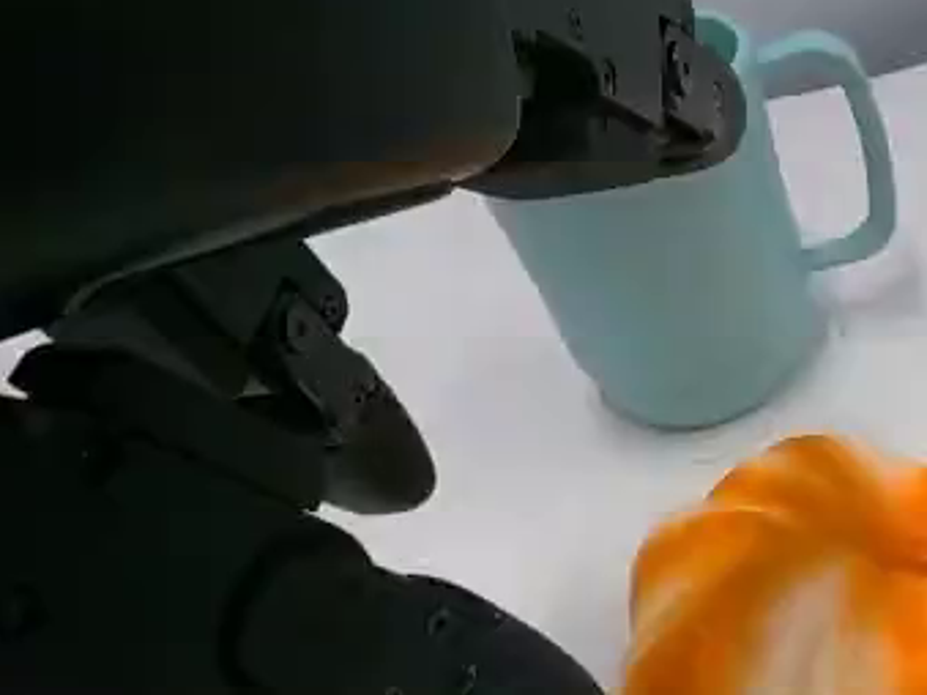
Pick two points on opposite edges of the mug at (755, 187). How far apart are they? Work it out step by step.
True size ≈ 10.7 cm
Opposite edges: (572, 352), (869, 86)
Size in pixels = √((869 − 572)² + (352 − 86)²) = 399 px
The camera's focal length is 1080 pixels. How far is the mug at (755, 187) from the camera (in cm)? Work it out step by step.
Distance from the camera = focal length × true size ÷ size in pixels = 1080 × 10.7 ÷ 399 = 29.0 cm
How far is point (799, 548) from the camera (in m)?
0.215
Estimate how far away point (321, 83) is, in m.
0.072
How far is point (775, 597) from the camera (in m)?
0.207
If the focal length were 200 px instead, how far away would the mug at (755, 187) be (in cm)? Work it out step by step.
Distance from the camera = focal length × true size ÷ size in pixels = 200 × 10.7 ÷ 399 = 5.4 cm
